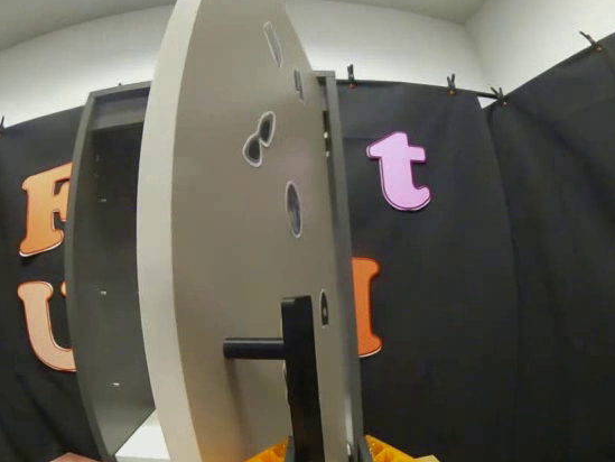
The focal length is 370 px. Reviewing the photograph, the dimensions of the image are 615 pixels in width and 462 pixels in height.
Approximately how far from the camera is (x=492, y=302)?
3.561ft

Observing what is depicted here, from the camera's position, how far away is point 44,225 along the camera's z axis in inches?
33.79

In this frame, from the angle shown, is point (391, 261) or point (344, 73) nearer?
point (391, 261)

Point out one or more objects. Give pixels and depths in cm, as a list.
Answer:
- dark grey shoe cabinet (98, 296): 46.2 cm
- white shelf (148, 444): 41.9 cm

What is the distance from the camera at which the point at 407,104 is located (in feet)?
4.053

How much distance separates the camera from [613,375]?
665 millimetres

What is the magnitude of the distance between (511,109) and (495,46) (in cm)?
72.1

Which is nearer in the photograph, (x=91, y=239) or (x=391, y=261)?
(x=91, y=239)

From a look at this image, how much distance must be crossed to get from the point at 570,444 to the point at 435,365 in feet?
1.881

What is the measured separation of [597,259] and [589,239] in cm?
7.4

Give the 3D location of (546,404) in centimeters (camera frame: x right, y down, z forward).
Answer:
(78.9, 62.2, 89.0)

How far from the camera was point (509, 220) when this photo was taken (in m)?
1.165

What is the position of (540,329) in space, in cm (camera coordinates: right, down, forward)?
(77.0, 34.3, 99.5)

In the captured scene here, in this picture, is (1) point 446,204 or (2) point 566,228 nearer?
(2) point 566,228

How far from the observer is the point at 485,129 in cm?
123.5

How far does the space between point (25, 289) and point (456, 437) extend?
4.807ft

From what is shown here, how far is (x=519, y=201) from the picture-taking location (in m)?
1.154

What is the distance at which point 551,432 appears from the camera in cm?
82.1
